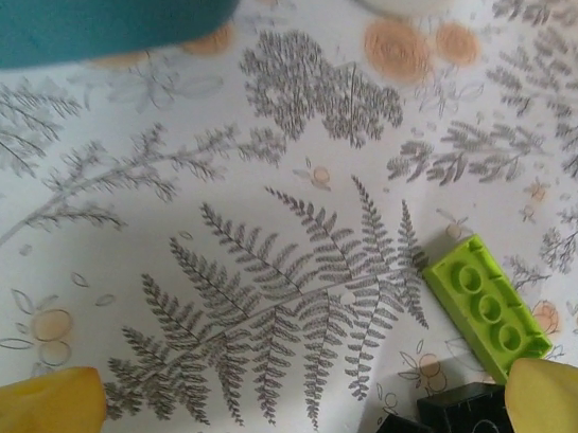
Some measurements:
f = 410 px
If the teal tub at x=11, y=21 were picked up and set down at the lime green lego at x=496, y=323, it would have traveled across the image to the right.
Gripper direction (vertical, image) to get closer to the teal tub at x=11, y=21: up.
